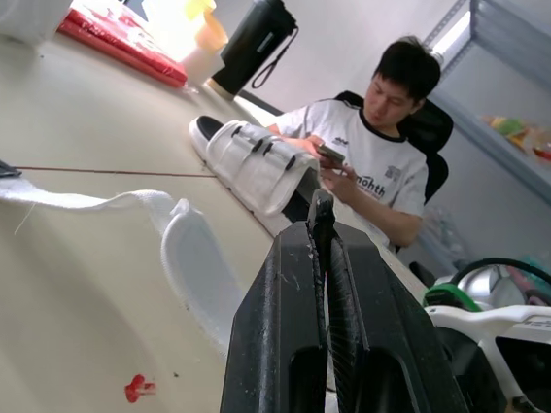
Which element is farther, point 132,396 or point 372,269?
point 132,396

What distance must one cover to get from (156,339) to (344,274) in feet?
0.46

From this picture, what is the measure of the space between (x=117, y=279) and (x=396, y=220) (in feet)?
3.24

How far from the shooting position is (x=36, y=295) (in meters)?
0.16

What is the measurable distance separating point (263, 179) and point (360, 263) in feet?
1.00

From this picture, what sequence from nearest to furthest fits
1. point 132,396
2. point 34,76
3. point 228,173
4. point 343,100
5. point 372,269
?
point 372,269 → point 132,396 → point 34,76 → point 228,173 → point 343,100

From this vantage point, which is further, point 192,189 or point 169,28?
point 169,28

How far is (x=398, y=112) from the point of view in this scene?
1103mm

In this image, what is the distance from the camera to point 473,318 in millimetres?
205

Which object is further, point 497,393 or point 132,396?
point 497,393

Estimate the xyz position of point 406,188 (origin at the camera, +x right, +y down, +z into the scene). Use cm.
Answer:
(39.2, -5.5, 113.6)

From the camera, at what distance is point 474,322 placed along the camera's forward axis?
203 millimetres

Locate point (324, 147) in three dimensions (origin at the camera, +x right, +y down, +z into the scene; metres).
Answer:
(0.119, -0.145, 0.937)

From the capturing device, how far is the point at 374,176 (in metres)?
1.13

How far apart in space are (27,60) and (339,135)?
0.94m

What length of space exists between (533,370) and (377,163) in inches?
39.51

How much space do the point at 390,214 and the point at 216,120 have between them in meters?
0.76

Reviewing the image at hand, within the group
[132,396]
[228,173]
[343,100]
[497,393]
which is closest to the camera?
[132,396]

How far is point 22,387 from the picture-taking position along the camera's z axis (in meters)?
0.13

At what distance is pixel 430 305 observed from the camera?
0.24m

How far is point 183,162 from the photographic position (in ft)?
1.18

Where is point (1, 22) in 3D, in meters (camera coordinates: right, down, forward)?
(-0.206, -0.138, 0.286)

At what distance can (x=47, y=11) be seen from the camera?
30.6 cm
